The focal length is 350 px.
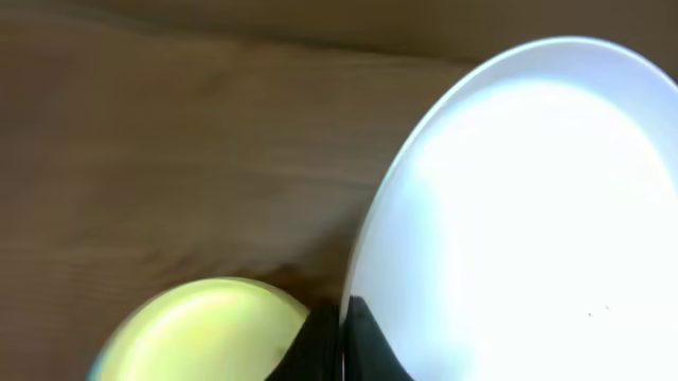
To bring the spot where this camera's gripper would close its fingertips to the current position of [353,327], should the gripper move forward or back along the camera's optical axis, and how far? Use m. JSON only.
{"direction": "back", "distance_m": 0.022}

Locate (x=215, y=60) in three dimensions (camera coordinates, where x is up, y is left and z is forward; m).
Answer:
(0.150, 0.144, 0.393)

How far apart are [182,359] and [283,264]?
112 mm

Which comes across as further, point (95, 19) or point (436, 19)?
point (95, 19)

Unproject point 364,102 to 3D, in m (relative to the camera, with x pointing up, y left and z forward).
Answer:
(0.100, -0.026, 0.383)

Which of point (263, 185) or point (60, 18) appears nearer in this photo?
point (263, 185)

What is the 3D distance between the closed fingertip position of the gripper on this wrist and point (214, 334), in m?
0.235

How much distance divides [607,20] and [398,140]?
0.224m

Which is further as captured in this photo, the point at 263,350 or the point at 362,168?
the point at 362,168

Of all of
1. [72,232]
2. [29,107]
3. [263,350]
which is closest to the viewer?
[263,350]

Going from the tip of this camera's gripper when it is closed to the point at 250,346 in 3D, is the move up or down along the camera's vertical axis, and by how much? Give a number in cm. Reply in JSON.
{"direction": "down", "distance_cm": 9.6}

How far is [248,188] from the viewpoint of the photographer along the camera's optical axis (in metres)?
0.347

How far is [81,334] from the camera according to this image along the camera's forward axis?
29.8 centimetres

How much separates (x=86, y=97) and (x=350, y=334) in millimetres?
433

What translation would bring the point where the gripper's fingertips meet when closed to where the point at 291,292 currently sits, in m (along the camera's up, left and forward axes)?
(-0.059, 0.044, 0.222)

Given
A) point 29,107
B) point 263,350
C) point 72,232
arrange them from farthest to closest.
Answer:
point 29,107 → point 72,232 → point 263,350

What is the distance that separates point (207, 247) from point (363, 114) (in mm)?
211

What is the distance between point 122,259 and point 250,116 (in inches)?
7.39

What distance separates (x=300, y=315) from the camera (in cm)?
27.1

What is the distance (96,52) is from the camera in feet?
1.283

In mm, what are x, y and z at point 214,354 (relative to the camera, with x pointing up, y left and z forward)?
(-135, 105, 284)

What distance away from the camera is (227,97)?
378 mm

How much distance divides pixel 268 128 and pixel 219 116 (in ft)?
0.181

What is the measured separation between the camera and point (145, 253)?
32.3cm

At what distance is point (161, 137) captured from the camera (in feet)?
1.184

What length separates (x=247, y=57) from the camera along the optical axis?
0.396 meters

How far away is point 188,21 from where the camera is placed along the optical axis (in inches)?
15.23
